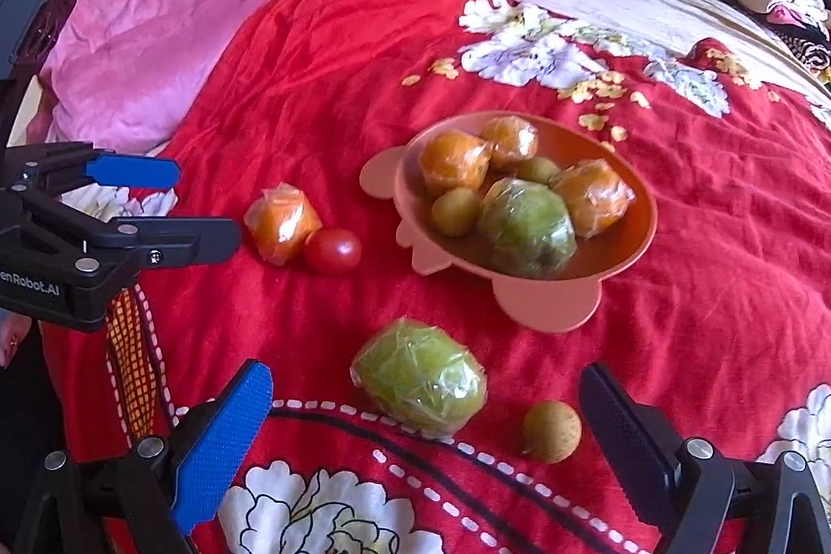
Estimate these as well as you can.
Prompt: What distance separates the small round brown fruit located at x=550, y=423 from the green fruit located at x=526, y=226?
Response: About 85 millimeters

Prompt: What distance separates the salmon-pink bowl located at x=550, y=306 from the red tomato located at x=332, y=251?
Response: About 108 millimeters

Prompt: For a 50 millimeters opening, is the red tomato located at x=332, y=251 narrow enough?
Response: Yes

